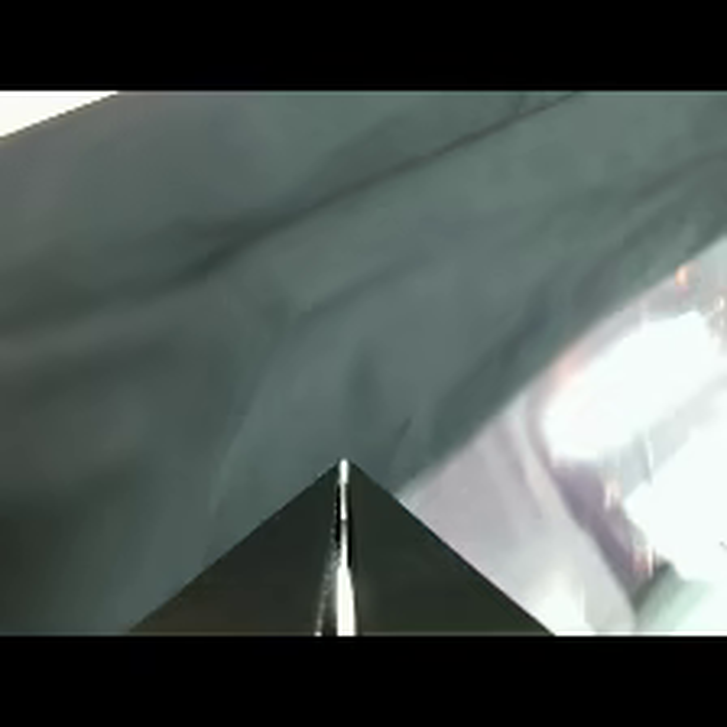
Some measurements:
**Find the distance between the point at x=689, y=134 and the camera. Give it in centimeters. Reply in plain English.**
Its depth is about 42.3 centimetres.

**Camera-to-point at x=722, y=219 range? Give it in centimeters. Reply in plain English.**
The camera is 45.5 centimetres from the point at x=722, y=219.

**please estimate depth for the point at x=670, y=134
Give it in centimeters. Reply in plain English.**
I'd estimate 41.3 centimetres.

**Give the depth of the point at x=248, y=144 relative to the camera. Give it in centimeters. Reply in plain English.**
About 27.1 centimetres from the camera.

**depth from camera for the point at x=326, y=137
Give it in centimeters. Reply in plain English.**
The point at x=326, y=137 sits about 28.8 centimetres away.

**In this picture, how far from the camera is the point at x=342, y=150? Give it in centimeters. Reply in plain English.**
Its depth is about 29.3 centimetres.

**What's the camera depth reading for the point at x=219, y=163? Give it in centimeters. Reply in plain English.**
Around 26.6 centimetres.

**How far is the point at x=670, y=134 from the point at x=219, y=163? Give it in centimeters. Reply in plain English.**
Straight line: 26.7 centimetres.

